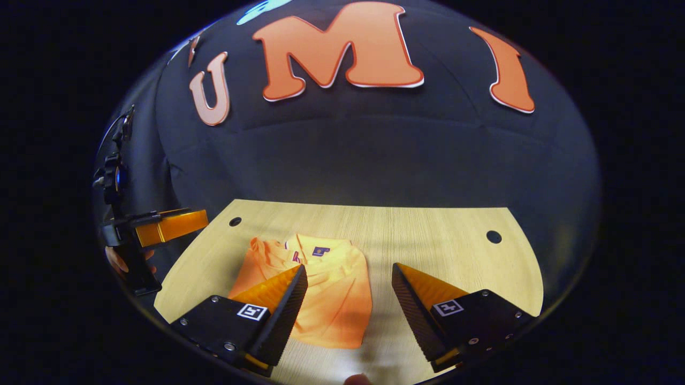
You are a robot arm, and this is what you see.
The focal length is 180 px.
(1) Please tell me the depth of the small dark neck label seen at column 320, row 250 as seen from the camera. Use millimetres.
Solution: 380 mm
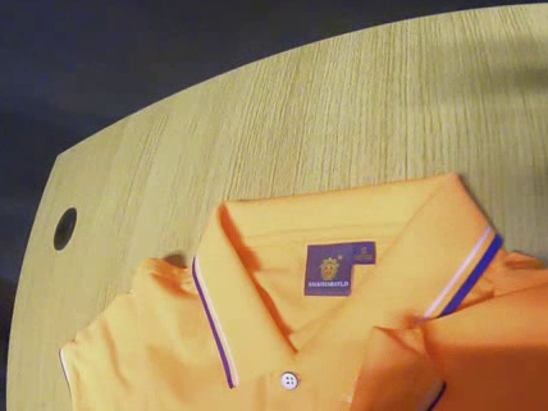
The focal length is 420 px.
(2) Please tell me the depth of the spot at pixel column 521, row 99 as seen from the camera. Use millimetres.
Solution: 181 mm
